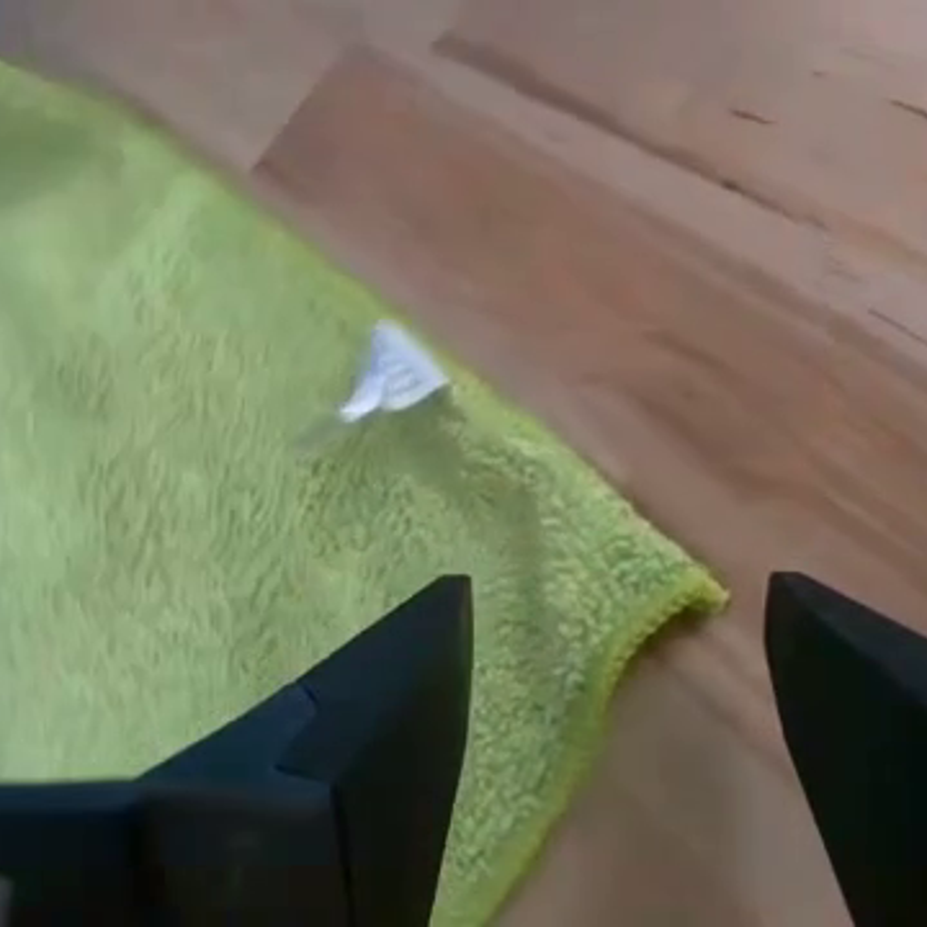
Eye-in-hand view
Prompt: To get the towel at (47, 549) out of the picture by the shortest sideways route, do I slide it left or right?
Response: Left

Prompt: Where should a highlight box go to cover the towel at (47, 549), left or right?
Response: Left

